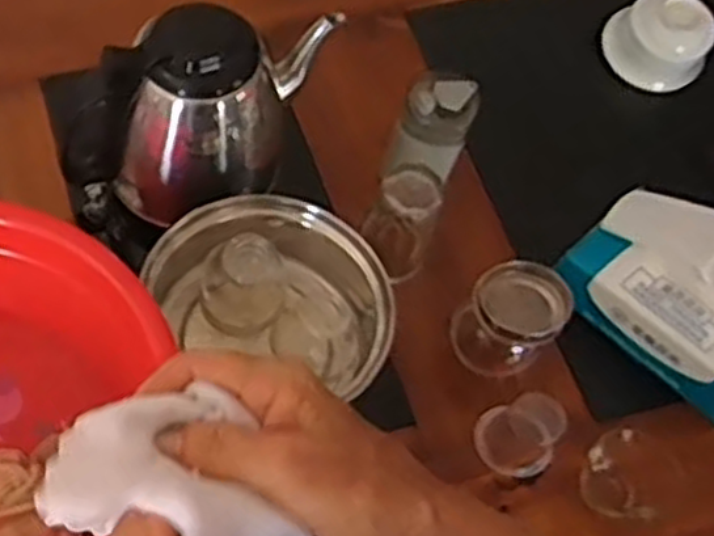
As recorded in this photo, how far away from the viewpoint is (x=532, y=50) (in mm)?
872

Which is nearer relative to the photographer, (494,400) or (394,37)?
(494,400)

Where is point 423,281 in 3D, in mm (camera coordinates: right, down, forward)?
(44, 12, 718)

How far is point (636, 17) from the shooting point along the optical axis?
856 millimetres

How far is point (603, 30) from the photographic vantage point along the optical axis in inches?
34.50

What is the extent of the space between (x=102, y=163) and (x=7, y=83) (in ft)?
0.531

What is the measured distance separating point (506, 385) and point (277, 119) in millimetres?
255

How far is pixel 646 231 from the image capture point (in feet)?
2.344

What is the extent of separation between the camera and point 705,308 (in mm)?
692

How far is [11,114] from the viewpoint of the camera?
71.9 centimetres

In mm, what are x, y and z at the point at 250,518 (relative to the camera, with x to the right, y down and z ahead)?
(-39, 93, 336)

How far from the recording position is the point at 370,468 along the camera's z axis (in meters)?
0.348

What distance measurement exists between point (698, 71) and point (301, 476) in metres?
0.651

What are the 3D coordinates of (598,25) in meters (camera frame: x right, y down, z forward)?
(0.191, -0.200, 0.878)

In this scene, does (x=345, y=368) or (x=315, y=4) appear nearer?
(x=345, y=368)

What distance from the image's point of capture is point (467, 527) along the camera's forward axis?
1.180 feet

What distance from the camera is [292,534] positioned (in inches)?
13.58

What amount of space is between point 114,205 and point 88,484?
40.5 centimetres

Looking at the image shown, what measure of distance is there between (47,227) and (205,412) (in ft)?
0.933

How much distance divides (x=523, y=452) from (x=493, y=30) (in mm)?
387
